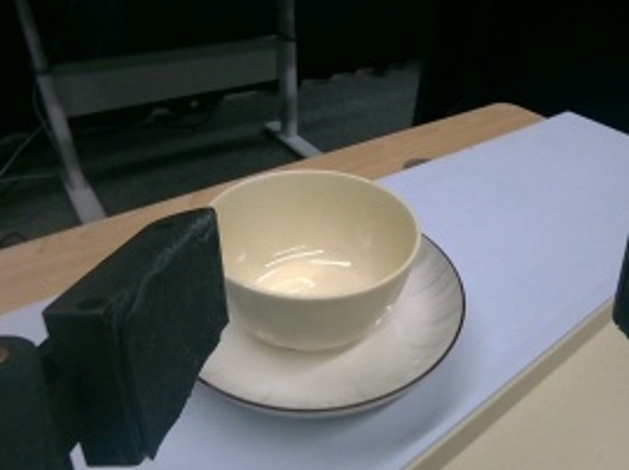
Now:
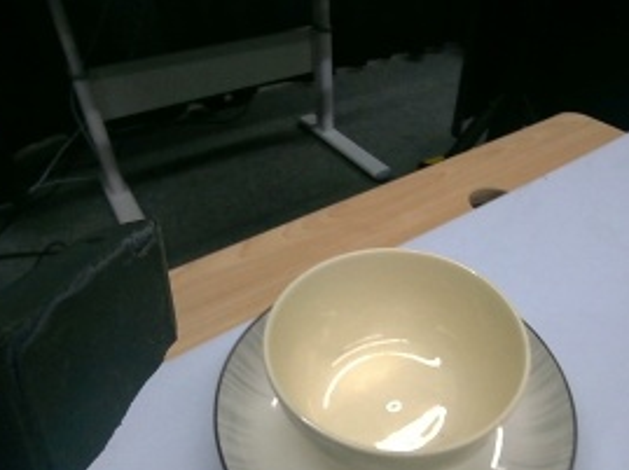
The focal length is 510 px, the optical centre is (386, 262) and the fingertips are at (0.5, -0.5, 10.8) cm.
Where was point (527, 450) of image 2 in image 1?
[424, 336]
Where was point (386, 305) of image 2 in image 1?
[307, 218]
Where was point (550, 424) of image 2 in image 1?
[445, 316]
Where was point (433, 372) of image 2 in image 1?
[345, 270]
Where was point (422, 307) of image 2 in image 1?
[337, 219]
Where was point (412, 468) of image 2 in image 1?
[324, 327]
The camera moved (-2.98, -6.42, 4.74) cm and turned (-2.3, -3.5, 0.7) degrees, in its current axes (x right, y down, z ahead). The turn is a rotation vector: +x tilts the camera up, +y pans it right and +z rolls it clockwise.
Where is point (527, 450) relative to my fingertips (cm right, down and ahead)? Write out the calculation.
Match in image 1: (424, 336)
Lens distortion: small
Without the rotation = (424, 336) rotated by (2.3, 3.5, -0.7) degrees = (456, 315)
Shift in y = 315 − 450 = -135 px
Pixels from centre = 315 − 262 = 53 px
Depth = (focal length × move down − pixels from centre × move ahead) ÷ shift = (510 × (-6.42) − 53 × 4.74) ÷ (-135) = (-3274.2 − 251.22) ÷ (-135) = -3525.42 ÷ (-135) = 26.1 cm
Right of the camera = (x − centre x) × depth ÷ focal length = (527 − 386) × 26.1 ÷ 510 = 7.2 cm
Down from the camera = (y − centre y) × depth ÷ focal length = (450 − 262) × 26.1 ÷ 510 = 9.6 cm
From the fingertips = (right, down, depth) − fingertips = (7.2, 9.6, 26.1) − (0.5, -0.5, 10.8) = (6.7, 10.1, 15.3) cm
Between the fingers? no
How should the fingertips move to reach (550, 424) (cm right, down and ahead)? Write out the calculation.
Match in image 1: (445, 316)
Lens distortion: small
Without the rotation = (445, 316) rotated by (2.3, 3.5, -0.7) degrees = (477, 295)
Shift in y = 295 − 424 = -129 px
Pixels from centre = 295 − 262 = 33 px
Depth = (focal length × move down − pixels from centre × move ahead) ÷ shift = (510 × (-6.42) − 33 × 4.74) ÷ (-129) = (-3274.2 − 156.42) ÷ (-129) = -3430.62 ÷ (-129) = 26.6 cm
Right of the camera = (x − centre x) × depth ÷ focal length = (550 − 386) × 26.6 ÷ 510 = 8.6 cm
Down from the camera = (y − centre y) × depth ÷ focal length = (424 − 262) × 26.6 ÷ 510 = 8.4 cm
From the fingertips = (right, down, depth) − fingertips = (8.6, 8.4, 26.6) − (0.5, -0.5, 10.8) = (8.1, 8.9, 15.8) cm
Between the fingers? no
